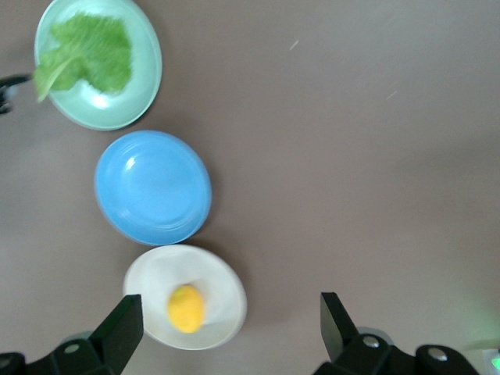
Input: How far ahead, along the approach direction, is the lettuce from the gripper fingers? [mm]
Output: 296
Input: Work out how much the end effector should move sideways and vertically to point at the lettuce. [mm]
Output: left 215 / up 220
Input: State the distance between the gripper fingertips and the plate at [151, 181]. [mm]
Output: 387
Input: How far is the lemon in front of your fingers, counting only the direction they point? [mm]
Output: 329
Input: Left of the end effector or right of it, where's the lemon?
Output: left
